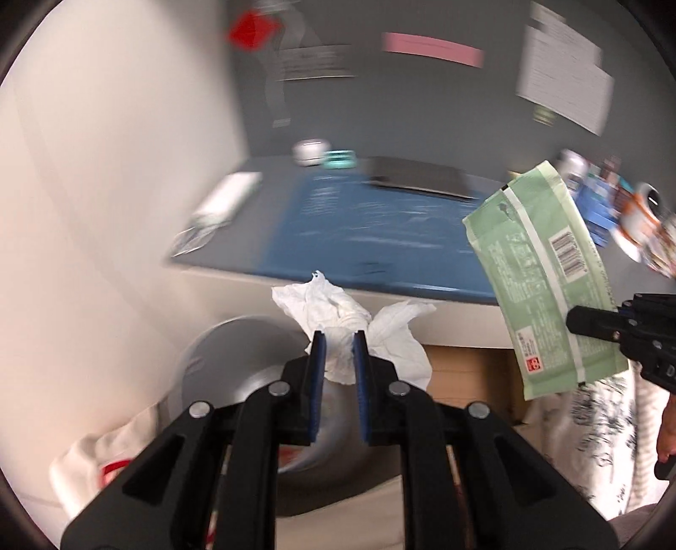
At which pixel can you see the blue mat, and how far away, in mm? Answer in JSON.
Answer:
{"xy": [372, 224], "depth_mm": 468}

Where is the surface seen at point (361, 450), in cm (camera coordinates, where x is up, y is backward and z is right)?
(-36.6, -44.9, 4.6)

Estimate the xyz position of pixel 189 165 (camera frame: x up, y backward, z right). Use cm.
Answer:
(23.8, -46.1, -32.9)

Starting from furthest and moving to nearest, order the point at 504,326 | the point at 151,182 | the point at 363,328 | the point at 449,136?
the point at 449,136
the point at 504,326
the point at 151,182
the point at 363,328

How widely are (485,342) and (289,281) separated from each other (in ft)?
1.39

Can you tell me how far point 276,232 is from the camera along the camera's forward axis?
46.5cm

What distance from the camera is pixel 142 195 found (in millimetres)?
347

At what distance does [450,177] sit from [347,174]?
25.7 centimetres

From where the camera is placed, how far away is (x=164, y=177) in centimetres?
39.6

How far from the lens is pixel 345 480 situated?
0.40 meters

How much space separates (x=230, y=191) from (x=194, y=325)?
33.4cm

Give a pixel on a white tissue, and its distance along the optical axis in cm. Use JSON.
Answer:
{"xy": [334, 312], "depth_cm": 14.0}

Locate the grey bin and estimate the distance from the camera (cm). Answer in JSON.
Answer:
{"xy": [236, 360], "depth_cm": 43.0}

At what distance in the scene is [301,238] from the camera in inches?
17.67

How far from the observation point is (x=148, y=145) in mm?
327

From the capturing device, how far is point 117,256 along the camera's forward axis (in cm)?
31.2

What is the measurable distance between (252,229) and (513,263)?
0.44m

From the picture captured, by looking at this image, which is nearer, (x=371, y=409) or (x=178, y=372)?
(x=371, y=409)

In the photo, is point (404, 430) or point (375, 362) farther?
point (375, 362)

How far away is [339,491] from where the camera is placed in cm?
38.4
